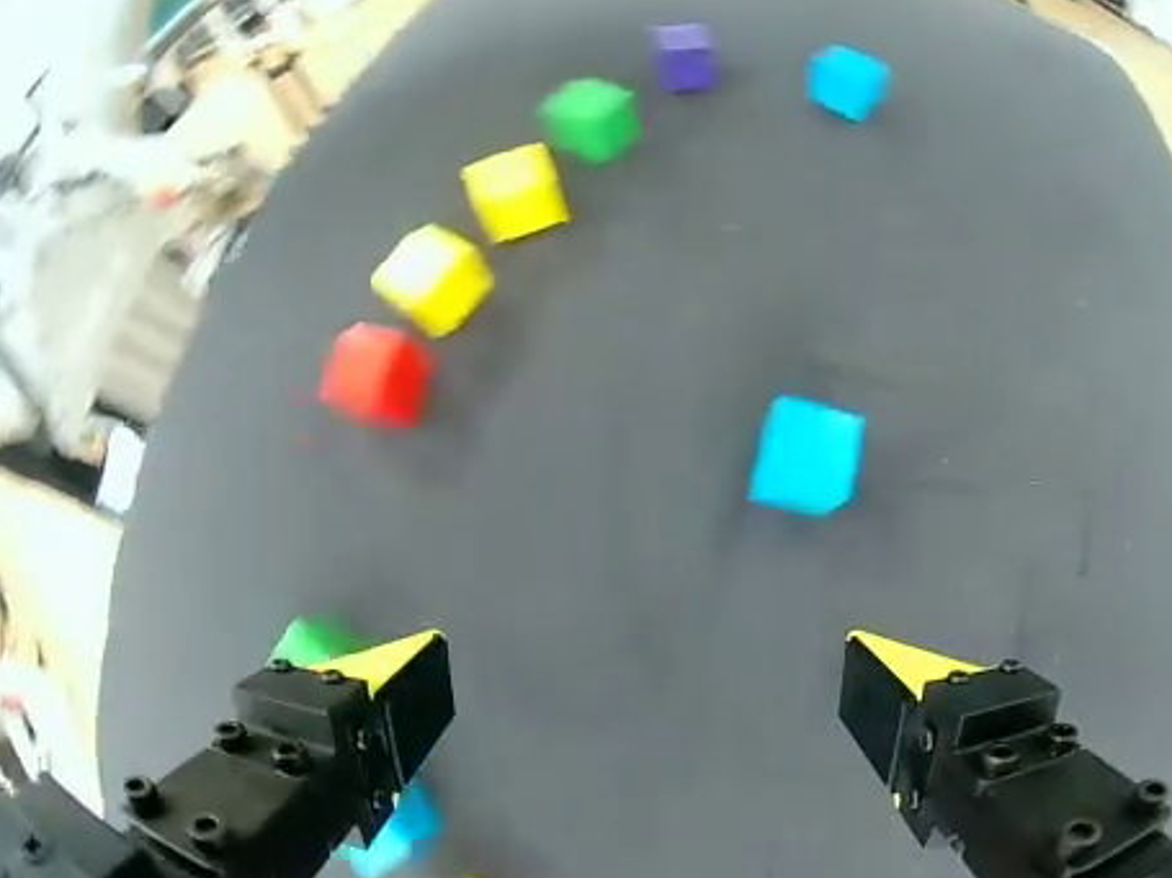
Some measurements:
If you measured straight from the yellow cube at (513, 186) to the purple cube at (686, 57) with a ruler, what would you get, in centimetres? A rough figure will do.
~13 cm
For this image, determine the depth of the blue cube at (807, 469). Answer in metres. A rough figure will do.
~0.17 m
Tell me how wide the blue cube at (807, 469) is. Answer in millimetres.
~34 mm
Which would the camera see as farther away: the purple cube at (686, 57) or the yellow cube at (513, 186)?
the purple cube
